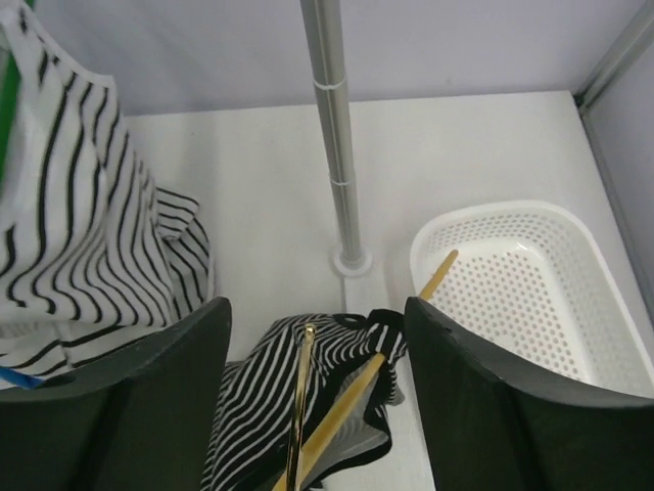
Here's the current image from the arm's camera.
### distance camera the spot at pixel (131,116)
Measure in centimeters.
Approximately 71.1 cm.

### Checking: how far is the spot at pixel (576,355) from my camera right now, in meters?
Its depth is about 0.535 m.

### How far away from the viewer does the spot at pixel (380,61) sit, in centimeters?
The spot at pixel (380,61) sits about 63.6 cm away.

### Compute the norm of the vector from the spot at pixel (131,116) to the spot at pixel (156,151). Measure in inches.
Close to 3.9 in.

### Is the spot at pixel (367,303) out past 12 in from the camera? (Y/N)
Y.

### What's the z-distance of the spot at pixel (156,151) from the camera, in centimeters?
That's 67.9 cm.

